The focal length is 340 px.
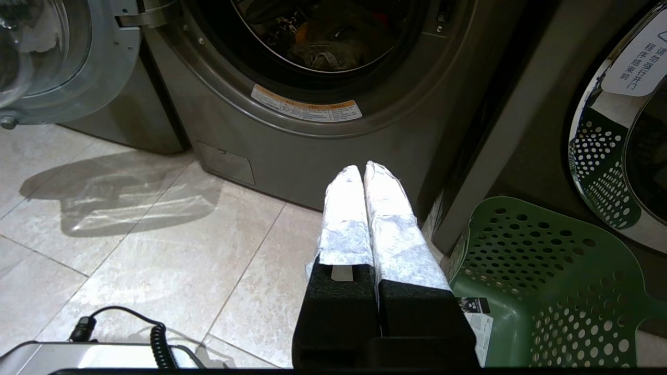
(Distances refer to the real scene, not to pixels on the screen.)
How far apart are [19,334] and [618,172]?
1212 mm

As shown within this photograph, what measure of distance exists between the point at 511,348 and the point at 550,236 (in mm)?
294

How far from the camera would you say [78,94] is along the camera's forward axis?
664mm

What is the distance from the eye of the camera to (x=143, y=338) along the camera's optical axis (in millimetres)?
744

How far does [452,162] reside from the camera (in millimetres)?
695

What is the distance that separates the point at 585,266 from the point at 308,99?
0.63 m

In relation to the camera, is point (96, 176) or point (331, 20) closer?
point (331, 20)

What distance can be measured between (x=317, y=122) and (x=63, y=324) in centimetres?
74.2

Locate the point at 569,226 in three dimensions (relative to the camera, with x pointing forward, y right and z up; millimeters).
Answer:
(599, 426, -68)

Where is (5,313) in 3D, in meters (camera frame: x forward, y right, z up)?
(0.768, -0.767, -0.291)

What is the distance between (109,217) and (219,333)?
47.6 cm

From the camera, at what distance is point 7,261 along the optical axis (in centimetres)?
84.3

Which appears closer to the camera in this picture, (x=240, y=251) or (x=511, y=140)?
(x=511, y=140)

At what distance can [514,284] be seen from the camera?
77.1 centimetres

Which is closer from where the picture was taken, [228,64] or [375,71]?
[375,71]

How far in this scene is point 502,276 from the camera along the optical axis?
0.77 m

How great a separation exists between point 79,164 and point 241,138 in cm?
61.7

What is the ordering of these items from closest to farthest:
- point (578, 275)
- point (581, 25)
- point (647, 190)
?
1. point (581, 25)
2. point (647, 190)
3. point (578, 275)

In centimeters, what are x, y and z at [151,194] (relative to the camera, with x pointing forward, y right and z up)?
(97.9, -54.1, -1.5)

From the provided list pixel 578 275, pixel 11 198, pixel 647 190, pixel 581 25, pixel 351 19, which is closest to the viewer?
pixel 581 25

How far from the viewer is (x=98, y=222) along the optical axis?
3.010 ft

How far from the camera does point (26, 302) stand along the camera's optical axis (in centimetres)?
78.5

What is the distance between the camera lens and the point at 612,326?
1.746 ft
